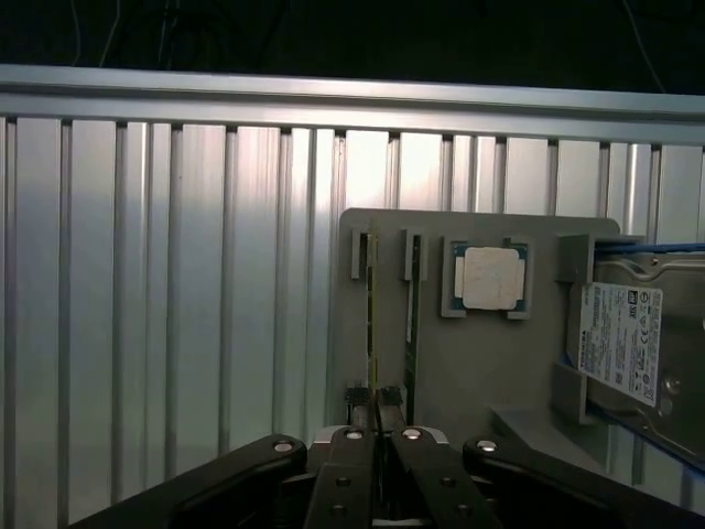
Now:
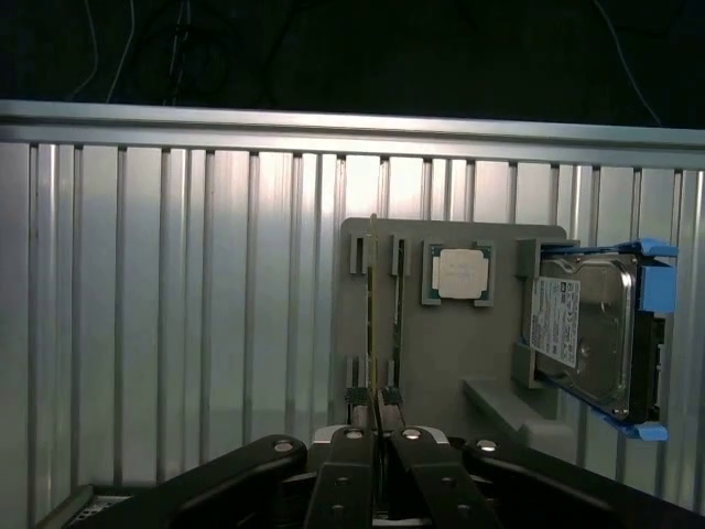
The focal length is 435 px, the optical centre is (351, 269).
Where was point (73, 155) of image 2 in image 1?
[5, 130]
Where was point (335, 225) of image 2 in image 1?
[332, 217]
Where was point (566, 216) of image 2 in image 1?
[619, 207]
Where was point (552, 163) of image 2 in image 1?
[602, 141]
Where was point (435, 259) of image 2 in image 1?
[459, 260]
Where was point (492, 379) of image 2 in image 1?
[528, 409]
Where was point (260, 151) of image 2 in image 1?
[239, 126]
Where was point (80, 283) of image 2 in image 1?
[15, 289]
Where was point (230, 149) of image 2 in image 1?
[202, 123]
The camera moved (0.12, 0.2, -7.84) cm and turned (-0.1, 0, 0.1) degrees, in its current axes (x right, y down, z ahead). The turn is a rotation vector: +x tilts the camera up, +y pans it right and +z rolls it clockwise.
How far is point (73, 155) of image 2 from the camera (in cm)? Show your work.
Match in image 1: (5, 130)
Lens distortion: small
With the camera's turn undone = (5, 130) rotated by (0.1, 0, -0.1) degrees = (5, 130)
Parallax in x = 5 - 73 = -68 px
Pixels from centre = 5 - 351 = -346 px
Depth = (focal length · move right - pixels from centre · move ahead) / parallax = (435 · 0.12 - (-346) · (-7.84)) / (-68) = (52.2 - 2712.64) / (-68) = -2660.44 / (-68) = 39.1 cm
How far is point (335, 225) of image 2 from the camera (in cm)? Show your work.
Match in image 1: (332, 217)
Lens distortion: small
With the camera's turn undone = (332, 217) rotated by (0.1, 0, -0.1) degrees = (332, 216)
Parallax in y = 216 - 225 = -9 px, too small to triangulate
Estimated depth ≈ 39.8 cm
